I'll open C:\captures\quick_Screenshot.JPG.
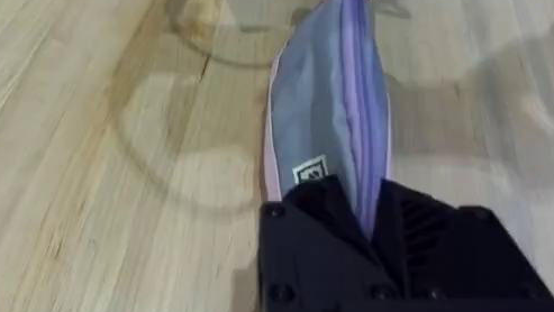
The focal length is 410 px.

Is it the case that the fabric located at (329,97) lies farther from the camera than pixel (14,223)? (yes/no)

No

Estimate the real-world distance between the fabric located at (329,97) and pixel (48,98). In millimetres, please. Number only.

221

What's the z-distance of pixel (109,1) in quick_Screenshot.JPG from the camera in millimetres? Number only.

364

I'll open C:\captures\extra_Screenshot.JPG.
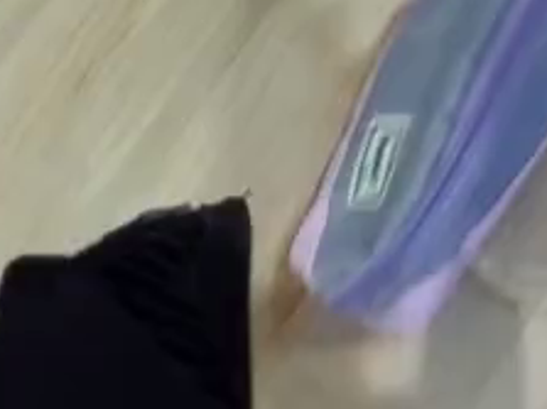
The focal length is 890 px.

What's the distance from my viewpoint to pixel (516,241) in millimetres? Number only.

424

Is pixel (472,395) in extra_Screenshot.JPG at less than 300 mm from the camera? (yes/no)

No

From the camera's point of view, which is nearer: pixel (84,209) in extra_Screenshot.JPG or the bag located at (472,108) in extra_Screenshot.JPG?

bag located at (472,108) in extra_Screenshot.JPG

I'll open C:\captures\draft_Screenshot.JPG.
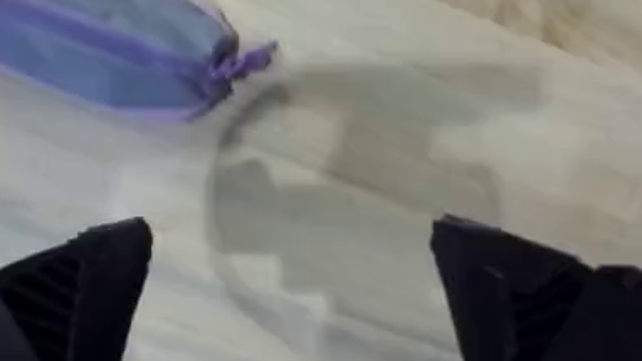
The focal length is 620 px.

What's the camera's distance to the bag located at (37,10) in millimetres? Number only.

318

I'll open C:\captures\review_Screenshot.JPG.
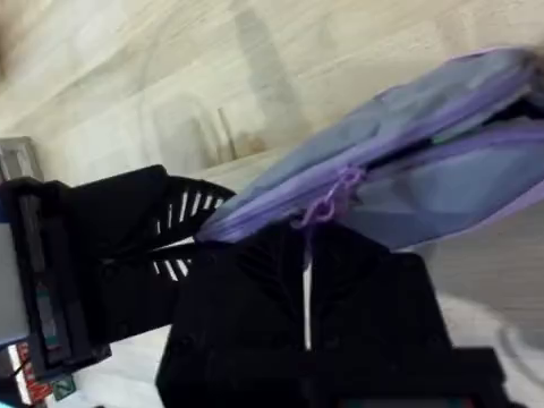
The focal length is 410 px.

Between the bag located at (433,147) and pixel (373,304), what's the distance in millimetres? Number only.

85

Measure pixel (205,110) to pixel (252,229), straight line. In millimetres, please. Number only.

175

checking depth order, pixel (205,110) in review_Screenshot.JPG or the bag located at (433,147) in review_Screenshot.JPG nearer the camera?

bag located at (433,147) in review_Screenshot.JPG

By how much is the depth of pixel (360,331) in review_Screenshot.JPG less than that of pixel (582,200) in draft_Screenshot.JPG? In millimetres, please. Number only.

322

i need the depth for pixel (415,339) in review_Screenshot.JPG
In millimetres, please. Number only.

111

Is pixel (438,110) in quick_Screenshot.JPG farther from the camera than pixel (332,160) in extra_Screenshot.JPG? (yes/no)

No

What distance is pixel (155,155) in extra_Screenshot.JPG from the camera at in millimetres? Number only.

419

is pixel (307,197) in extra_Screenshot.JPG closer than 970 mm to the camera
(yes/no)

Yes

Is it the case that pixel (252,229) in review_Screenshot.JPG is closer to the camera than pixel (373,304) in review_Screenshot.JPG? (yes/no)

No

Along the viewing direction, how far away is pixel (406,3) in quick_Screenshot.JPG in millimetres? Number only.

407

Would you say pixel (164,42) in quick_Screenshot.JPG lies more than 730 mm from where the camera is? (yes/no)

No

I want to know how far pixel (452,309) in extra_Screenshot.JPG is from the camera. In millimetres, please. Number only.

417

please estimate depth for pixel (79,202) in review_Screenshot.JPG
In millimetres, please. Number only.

230

